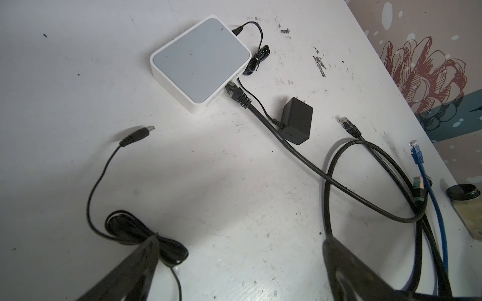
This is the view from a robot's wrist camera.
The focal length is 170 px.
Operator: If I put my fingers on the right side of the black plug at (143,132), from the camera's view, are they between the black plug and the black adapter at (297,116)?
A. no
B. yes
Robot: B. yes
Operator: If this image were projected onto a thin translucent screen, which side of the black adapter would the black plug seem to be on, left or right, to someone standing behind the screen?
A. left
B. right
Robot: B. right
